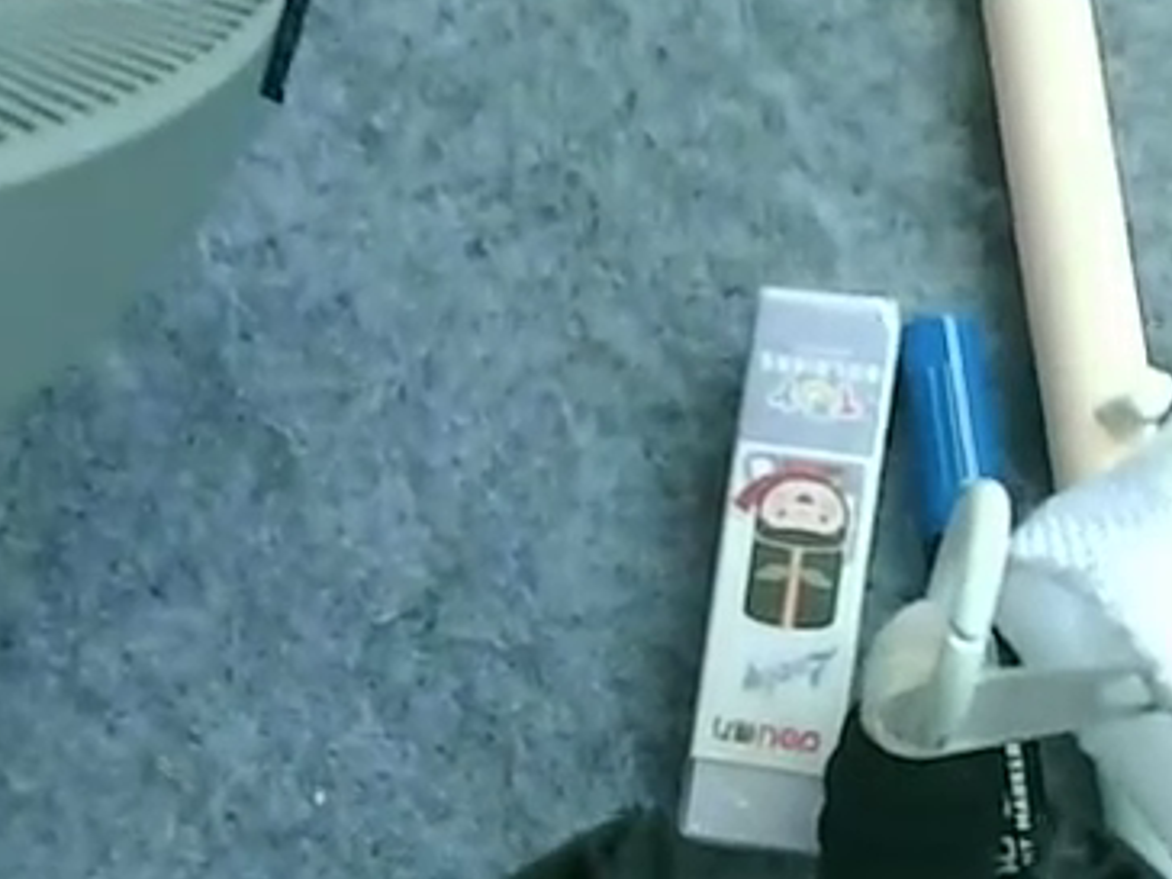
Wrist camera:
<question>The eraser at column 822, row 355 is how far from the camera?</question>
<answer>The distance from the camera to the eraser at column 822, row 355 is 6.2 in.</answer>
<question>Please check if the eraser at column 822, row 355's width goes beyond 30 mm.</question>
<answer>No</answer>
